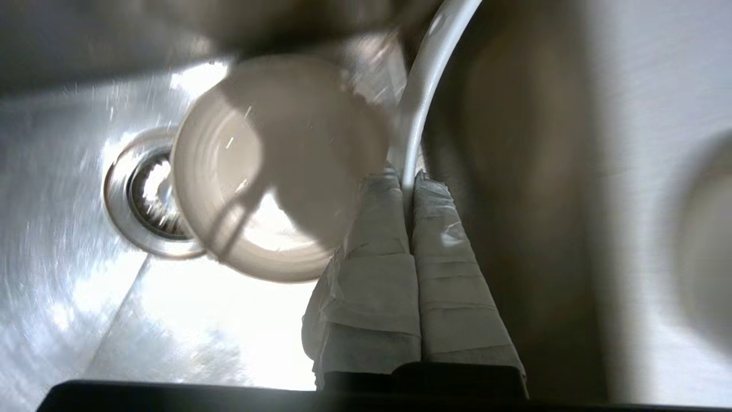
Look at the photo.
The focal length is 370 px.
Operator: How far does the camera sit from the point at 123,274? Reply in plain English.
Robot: It's 34.1 centimeters away.
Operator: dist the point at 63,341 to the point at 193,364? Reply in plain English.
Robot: Straight line: 11.4 centimeters.
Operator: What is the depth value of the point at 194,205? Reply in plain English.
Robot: Approximately 34.1 centimeters.
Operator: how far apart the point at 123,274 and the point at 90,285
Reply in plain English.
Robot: ~3.0 centimeters
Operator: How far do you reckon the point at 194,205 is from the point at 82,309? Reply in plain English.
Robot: Best guess: 13.9 centimeters.
